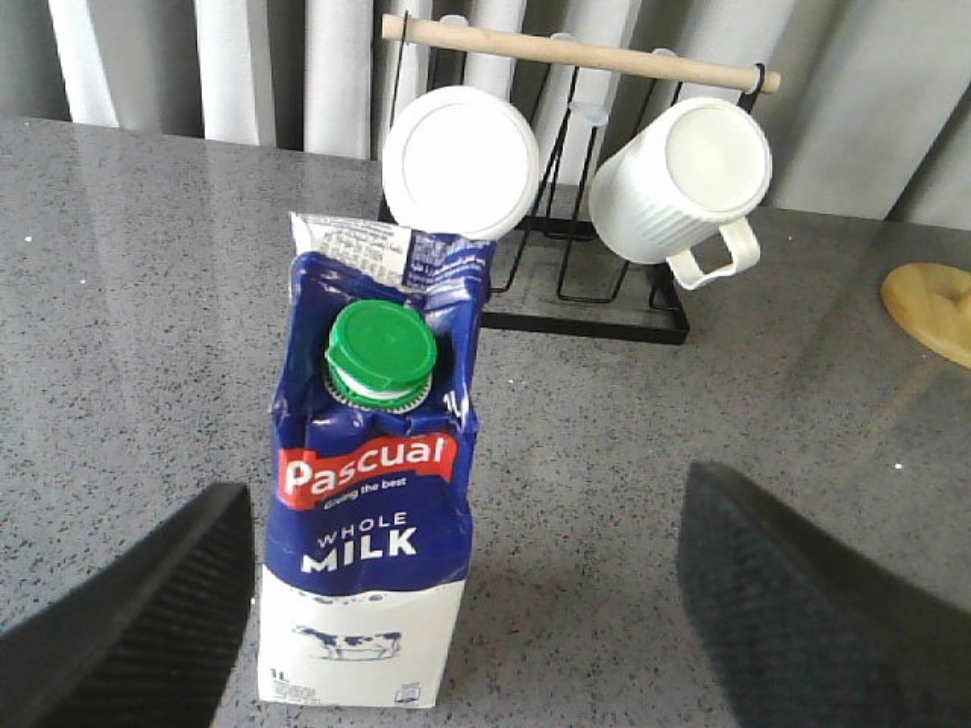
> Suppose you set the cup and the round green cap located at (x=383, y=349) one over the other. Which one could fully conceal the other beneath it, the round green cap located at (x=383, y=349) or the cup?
The cup
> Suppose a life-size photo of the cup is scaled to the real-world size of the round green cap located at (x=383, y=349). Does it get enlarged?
No
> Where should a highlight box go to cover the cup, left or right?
Right
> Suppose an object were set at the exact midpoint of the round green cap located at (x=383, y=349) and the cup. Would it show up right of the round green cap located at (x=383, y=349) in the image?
Yes
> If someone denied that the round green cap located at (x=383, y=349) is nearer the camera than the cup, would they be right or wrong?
Wrong
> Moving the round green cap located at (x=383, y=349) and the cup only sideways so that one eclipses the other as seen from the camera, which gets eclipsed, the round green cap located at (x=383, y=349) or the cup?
The cup
